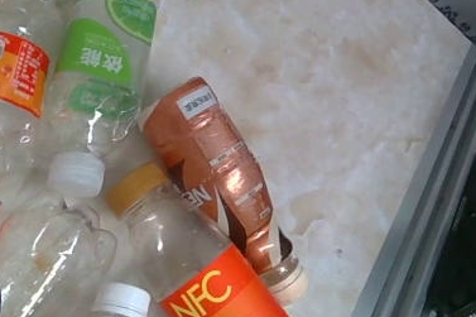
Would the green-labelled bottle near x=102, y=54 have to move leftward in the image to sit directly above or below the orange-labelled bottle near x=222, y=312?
no
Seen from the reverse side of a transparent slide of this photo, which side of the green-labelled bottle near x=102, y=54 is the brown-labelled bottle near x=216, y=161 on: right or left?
left
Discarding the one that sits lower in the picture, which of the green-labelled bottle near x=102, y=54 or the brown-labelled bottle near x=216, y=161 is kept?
the green-labelled bottle
